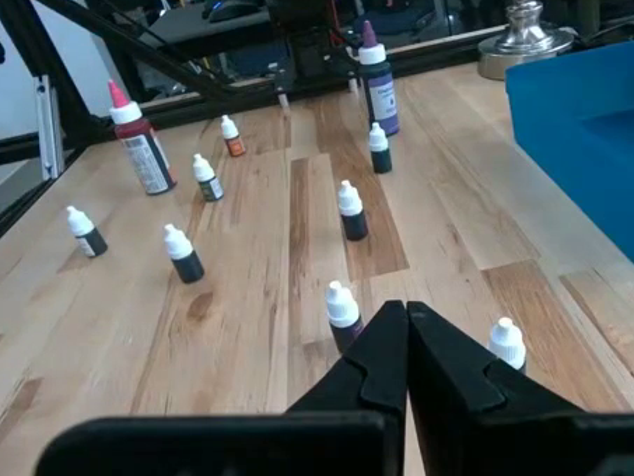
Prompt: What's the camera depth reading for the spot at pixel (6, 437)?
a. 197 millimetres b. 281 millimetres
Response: b

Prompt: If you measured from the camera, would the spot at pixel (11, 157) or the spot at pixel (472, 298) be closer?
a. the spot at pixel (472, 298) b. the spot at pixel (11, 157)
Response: a

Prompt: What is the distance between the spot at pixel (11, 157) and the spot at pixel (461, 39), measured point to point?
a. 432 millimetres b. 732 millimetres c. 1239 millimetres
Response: b

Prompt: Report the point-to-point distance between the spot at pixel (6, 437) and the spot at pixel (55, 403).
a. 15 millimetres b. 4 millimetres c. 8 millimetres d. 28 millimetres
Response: d

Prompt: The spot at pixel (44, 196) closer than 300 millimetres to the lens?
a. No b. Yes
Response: a

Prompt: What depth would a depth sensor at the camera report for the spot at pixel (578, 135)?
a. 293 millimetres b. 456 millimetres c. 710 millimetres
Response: a

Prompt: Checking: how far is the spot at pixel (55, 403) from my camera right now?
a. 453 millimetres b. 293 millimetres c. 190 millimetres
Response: b

